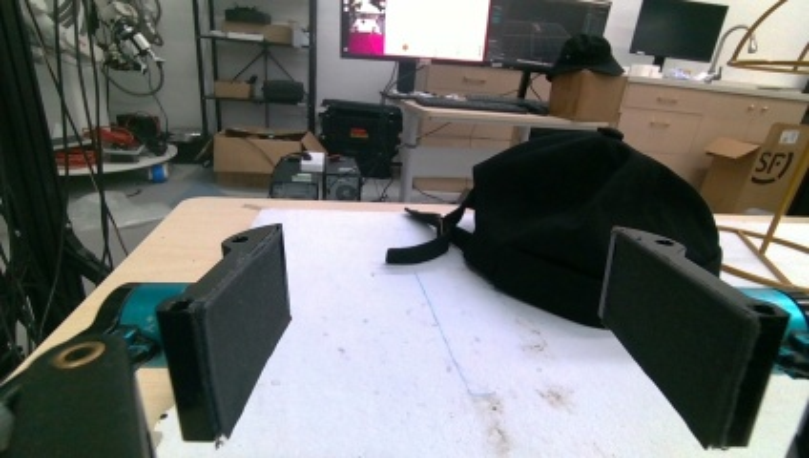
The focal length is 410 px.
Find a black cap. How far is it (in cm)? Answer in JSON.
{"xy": [580, 224], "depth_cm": 26.4}
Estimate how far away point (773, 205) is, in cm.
254.3
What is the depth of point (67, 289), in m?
0.945
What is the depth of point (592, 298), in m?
0.256
